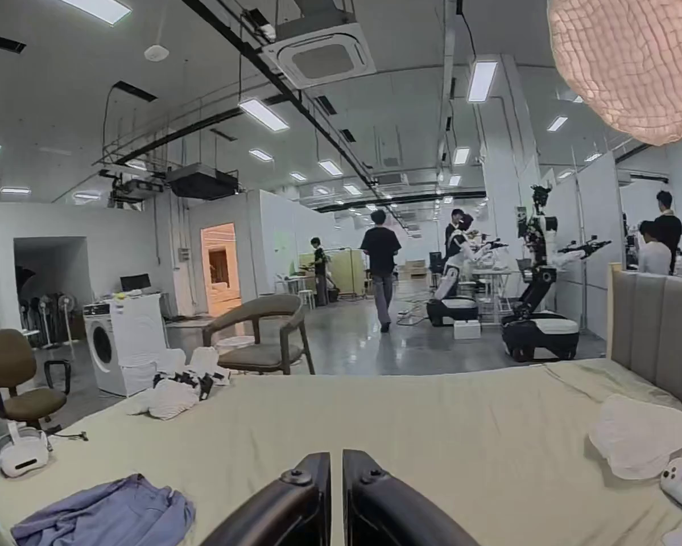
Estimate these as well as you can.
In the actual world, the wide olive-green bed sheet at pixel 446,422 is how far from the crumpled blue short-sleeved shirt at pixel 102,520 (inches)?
33.7in

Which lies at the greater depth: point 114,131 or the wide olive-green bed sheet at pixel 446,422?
Point 114,131

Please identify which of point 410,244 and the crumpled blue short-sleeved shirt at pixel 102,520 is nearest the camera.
The crumpled blue short-sleeved shirt at pixel 102,520

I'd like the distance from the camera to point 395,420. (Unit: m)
0.815m

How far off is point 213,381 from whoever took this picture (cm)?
117.9cm

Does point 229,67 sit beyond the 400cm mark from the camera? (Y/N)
Y

